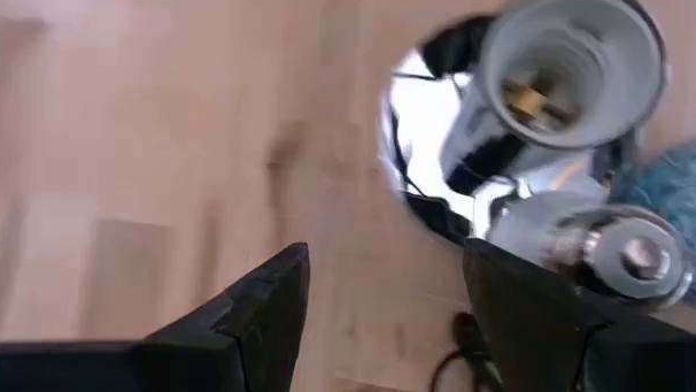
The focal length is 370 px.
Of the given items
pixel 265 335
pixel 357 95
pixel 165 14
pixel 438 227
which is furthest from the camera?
pixel 165 14

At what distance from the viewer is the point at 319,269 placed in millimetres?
163

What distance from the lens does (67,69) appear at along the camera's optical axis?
19.5cm

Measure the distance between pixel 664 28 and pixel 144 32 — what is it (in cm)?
23.4

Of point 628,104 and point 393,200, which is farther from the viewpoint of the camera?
point 393,200

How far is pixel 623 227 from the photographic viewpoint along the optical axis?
3.16 inches

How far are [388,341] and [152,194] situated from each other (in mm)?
129

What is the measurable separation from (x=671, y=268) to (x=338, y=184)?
0.116 meters

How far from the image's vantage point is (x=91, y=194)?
0.610 ft

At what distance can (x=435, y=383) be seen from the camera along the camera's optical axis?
0.149 meters

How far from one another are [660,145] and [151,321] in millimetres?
230

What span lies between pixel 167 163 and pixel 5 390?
0.520 feet

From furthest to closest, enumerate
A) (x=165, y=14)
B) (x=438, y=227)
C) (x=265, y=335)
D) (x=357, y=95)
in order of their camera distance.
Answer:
(x=165, y=14) → (x=357, y=95) → (x=438, y=227) → (x=265, y=335)

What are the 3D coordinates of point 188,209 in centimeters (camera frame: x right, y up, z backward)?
(-7.4, -0.6, -17.6)

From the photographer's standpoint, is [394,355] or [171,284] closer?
[394,355]

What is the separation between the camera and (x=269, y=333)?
0.231ft

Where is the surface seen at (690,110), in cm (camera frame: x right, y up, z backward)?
(13.4, 3.3, -14.3)

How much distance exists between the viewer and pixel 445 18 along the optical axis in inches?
6.42

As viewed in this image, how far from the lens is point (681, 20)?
0.147 m

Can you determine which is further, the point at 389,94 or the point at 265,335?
the point at 389,94

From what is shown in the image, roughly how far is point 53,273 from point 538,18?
0.750 feet

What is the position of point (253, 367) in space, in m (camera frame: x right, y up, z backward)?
(-0.016, -0.029, -0.062)

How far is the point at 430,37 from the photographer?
154mm
